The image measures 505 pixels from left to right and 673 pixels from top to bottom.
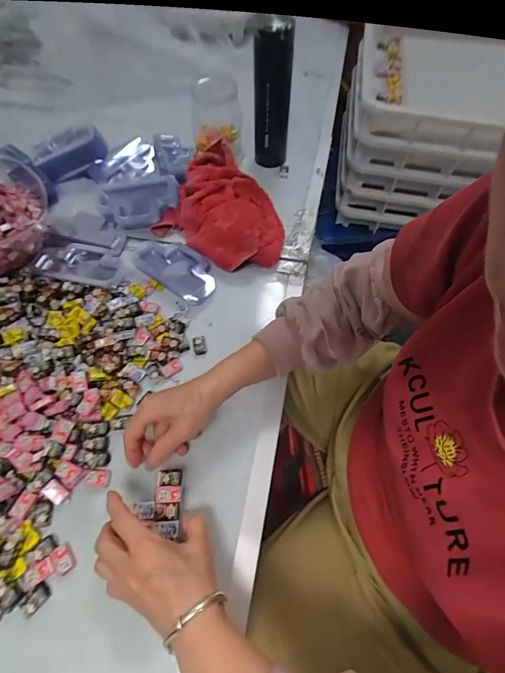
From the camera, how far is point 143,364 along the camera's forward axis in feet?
1.585

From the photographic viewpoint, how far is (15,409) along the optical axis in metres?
0.417

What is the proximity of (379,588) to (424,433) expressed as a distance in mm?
227

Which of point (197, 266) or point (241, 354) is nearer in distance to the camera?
point (241, 354)

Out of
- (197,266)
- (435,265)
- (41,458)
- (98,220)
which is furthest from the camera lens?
(98,220)

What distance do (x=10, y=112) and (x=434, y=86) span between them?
37.66 inches

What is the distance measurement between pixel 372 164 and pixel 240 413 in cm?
63.1

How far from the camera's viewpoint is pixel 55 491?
15.79 inches

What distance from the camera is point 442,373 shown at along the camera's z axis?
0.280 metres

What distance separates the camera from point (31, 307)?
1.702 ft

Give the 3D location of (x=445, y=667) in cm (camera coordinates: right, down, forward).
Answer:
(19.1, 32.8, 35.2)

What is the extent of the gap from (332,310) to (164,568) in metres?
0.298

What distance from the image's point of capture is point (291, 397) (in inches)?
22.72

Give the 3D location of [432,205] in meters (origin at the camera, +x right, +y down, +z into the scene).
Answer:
(0.418, -0.305, 0.826)

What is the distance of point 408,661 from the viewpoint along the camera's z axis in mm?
382

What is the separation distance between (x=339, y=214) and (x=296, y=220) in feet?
1.136

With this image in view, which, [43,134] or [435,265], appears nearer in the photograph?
[435,265]

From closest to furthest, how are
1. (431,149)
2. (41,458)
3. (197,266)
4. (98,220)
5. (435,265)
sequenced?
(435,265) < (41,458) < (197,266) < (98,220) < (431,149)

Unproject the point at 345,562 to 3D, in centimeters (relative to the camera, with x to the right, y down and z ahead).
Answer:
(11.3, 27.4, 43.1)

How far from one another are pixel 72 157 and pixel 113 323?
359 mm

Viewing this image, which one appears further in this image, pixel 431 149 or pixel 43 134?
pixel 43 134

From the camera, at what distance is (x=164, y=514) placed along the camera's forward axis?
0.377 meters

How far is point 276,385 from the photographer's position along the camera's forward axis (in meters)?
0.454
